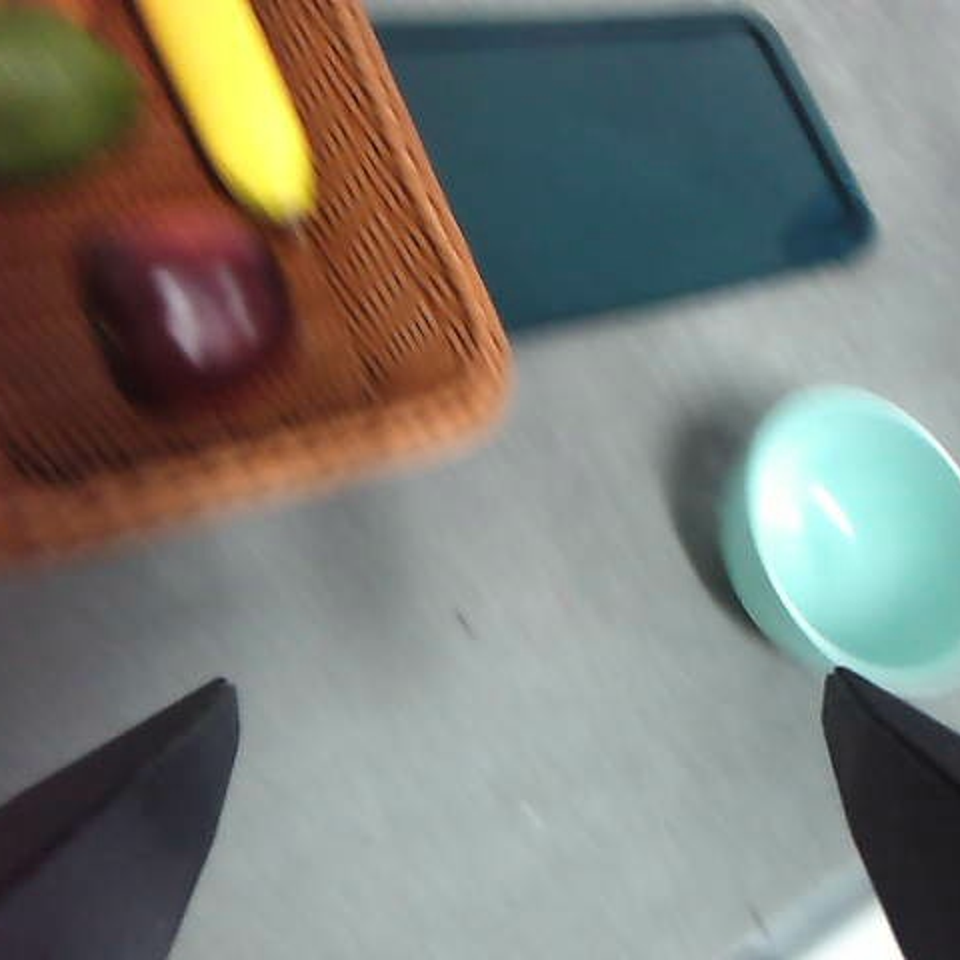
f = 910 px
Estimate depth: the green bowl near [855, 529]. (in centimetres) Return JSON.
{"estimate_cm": 42.5}
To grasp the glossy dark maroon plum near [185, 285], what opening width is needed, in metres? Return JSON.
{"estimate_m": 0.059}
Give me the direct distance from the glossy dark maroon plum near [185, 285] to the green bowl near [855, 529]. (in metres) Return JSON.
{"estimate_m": 0.306}
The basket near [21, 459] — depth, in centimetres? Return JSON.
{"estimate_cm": 30.3}
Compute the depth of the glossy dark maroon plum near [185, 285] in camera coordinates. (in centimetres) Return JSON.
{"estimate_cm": 28.5}
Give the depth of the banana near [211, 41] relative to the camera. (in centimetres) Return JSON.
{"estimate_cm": 33.1}
